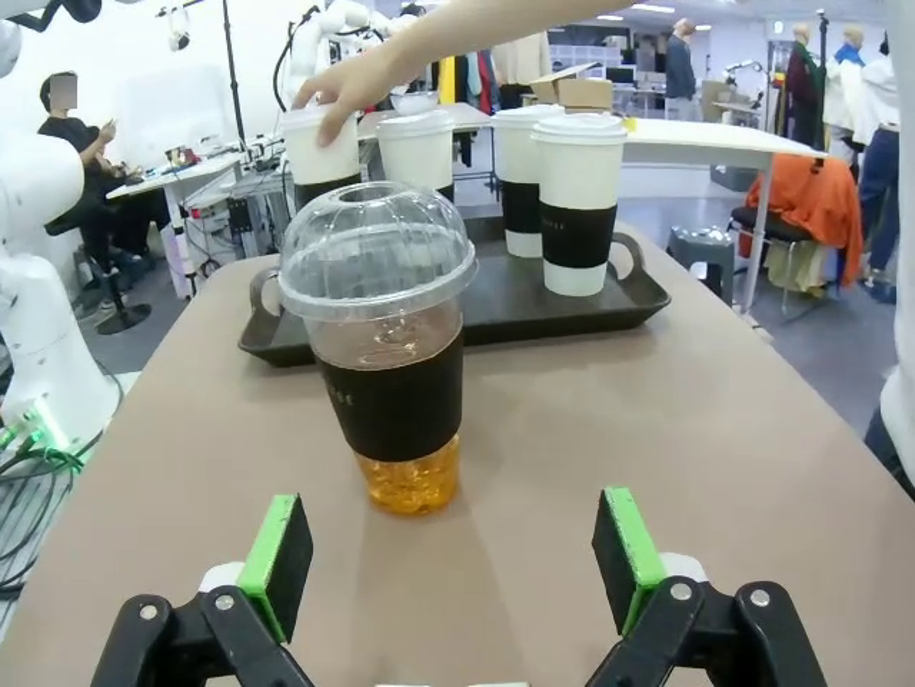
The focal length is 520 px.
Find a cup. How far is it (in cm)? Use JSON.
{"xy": [579, 146], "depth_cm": 41.3}
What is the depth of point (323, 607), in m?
0.237
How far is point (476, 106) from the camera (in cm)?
349.7
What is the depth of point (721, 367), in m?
0.390
